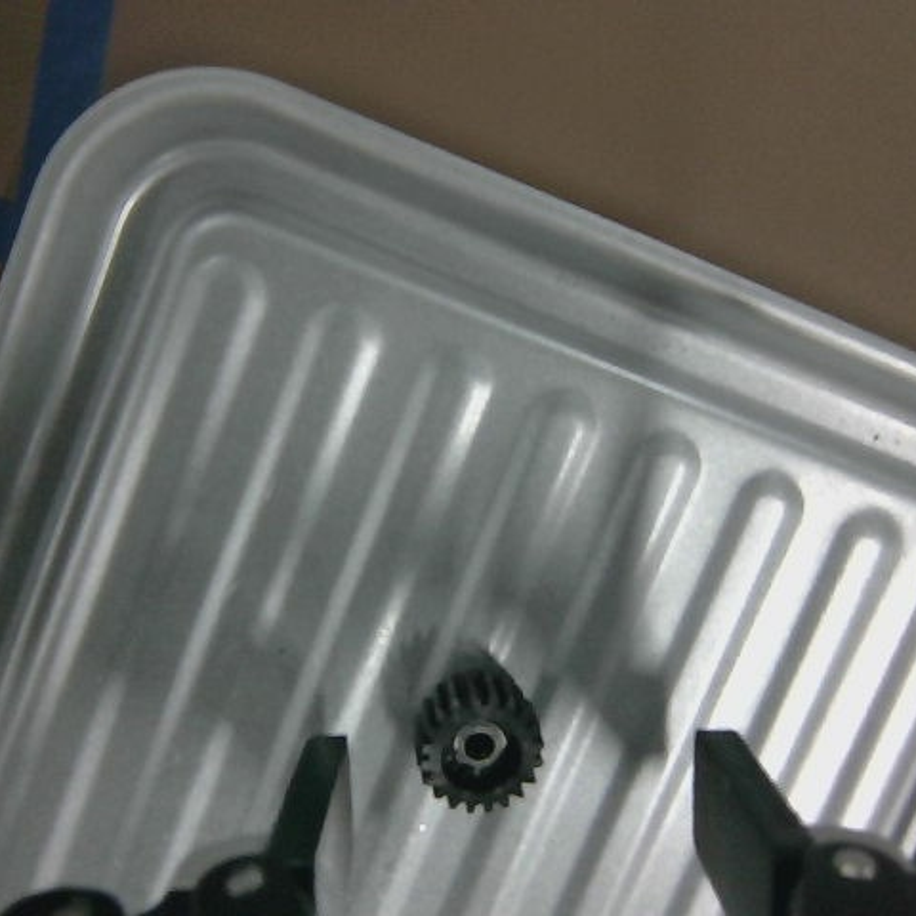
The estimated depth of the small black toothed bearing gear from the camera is 6.0in.
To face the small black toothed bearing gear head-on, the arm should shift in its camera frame up.
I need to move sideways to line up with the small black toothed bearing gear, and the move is 0.3in left.
